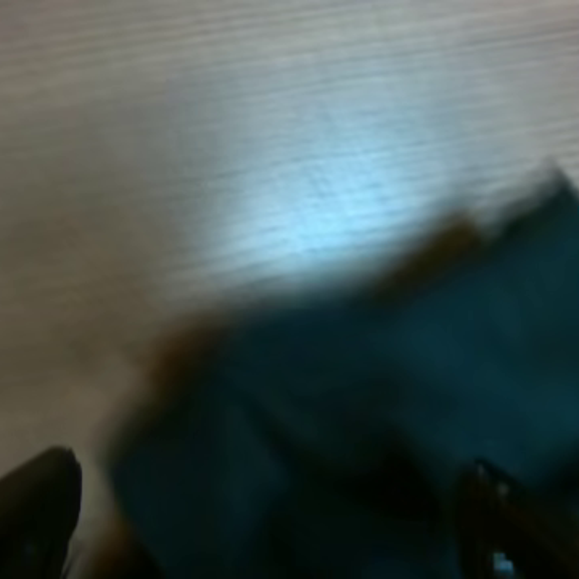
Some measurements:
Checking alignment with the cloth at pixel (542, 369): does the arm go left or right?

right

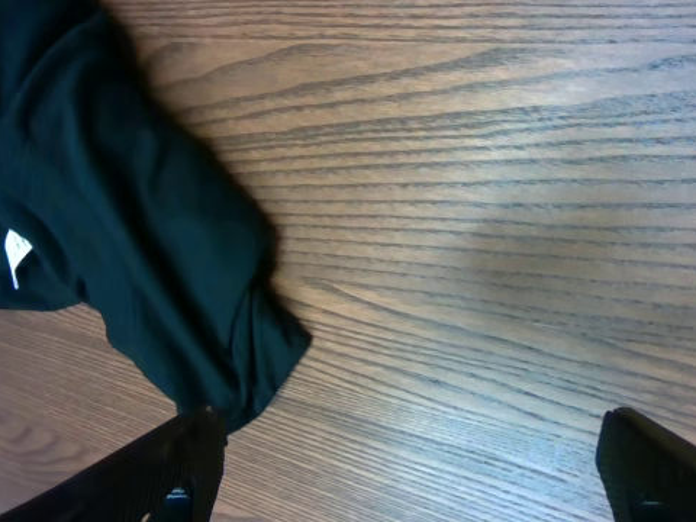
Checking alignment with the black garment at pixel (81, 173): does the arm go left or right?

left

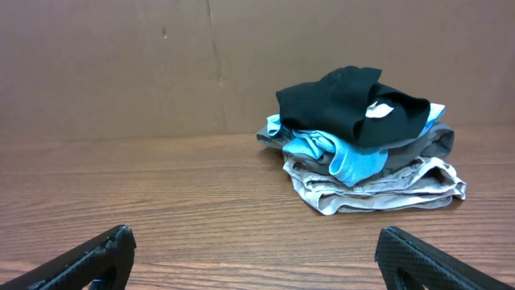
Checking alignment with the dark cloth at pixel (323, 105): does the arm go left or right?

right

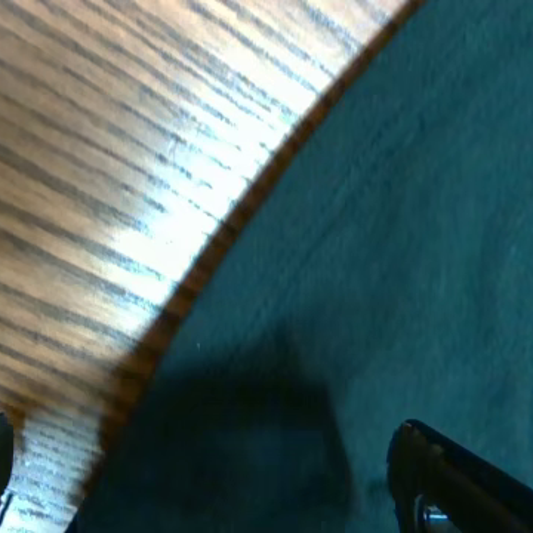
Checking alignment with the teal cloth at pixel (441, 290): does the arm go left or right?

right

